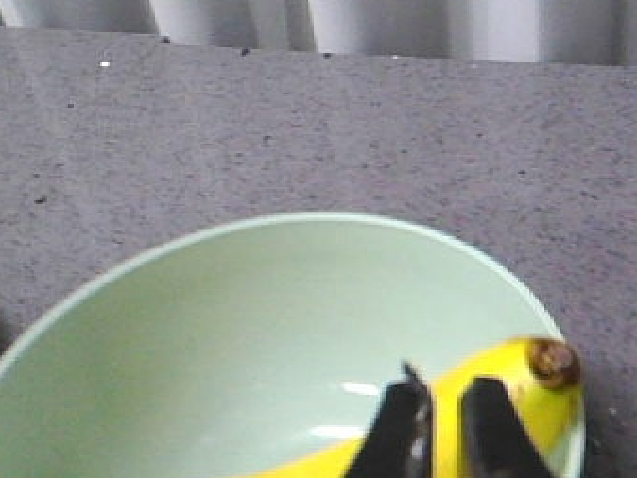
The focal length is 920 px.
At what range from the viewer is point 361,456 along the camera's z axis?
0.309ft

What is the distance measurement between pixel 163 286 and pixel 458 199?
0.208 metres

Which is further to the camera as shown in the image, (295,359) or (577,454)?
(295,359)

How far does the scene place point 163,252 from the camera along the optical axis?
36.2 centimetres

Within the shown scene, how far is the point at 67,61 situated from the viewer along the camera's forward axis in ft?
2.338

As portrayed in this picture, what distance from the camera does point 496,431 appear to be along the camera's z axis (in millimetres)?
97

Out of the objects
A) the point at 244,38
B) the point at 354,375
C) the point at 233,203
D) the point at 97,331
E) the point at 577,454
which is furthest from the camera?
the point at 244,38

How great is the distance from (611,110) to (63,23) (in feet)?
1.467

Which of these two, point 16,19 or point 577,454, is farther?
point 16,19

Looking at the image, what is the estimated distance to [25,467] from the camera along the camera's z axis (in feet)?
1.063

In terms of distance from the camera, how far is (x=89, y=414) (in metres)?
0.350

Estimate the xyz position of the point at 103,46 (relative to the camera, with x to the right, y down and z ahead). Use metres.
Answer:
(-0.162, -0.147, 0.725)

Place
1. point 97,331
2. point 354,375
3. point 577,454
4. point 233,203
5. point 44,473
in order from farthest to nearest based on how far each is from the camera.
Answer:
1. point 233,203
2. point 354,375
3. point 97,331
4. point 44,473
5. point 577,454

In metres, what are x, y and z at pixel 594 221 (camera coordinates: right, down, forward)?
(0.148, -0.009, 0.484)

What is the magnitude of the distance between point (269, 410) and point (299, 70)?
32.9 cm

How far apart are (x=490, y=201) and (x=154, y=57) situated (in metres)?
0.309

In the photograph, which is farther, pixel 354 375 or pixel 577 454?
pixel 354 375

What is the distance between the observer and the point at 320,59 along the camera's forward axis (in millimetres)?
667

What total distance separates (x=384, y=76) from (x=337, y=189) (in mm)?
133

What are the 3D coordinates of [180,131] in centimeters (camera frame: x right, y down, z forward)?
(-8.9, -7.0, 61.4)

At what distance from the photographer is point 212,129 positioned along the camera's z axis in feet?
2.002

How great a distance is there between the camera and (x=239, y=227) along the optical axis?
0.366m

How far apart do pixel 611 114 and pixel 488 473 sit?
0.510 meters
